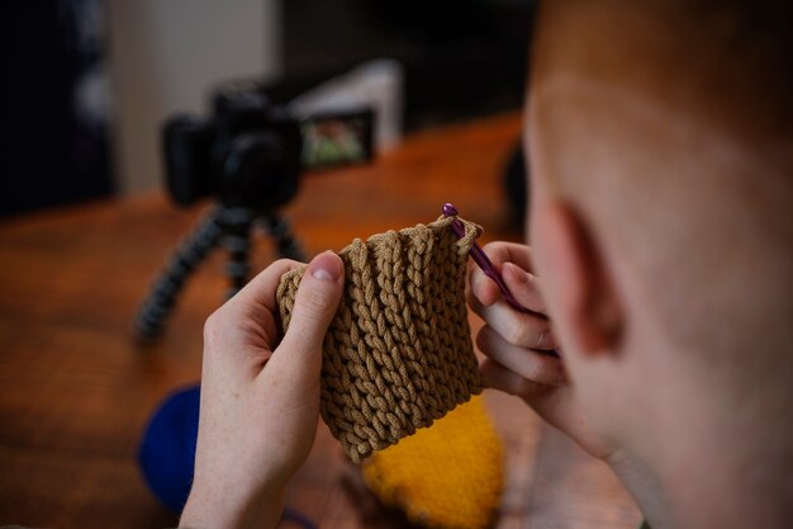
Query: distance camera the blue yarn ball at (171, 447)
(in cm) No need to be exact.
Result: about 79 centimeters
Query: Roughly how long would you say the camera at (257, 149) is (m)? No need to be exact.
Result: about 0.17 meters
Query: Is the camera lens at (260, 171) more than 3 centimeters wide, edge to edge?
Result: yep
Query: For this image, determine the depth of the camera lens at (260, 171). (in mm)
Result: about 965 millimeters
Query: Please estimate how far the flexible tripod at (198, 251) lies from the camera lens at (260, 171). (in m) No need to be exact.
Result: about 0.10 meters
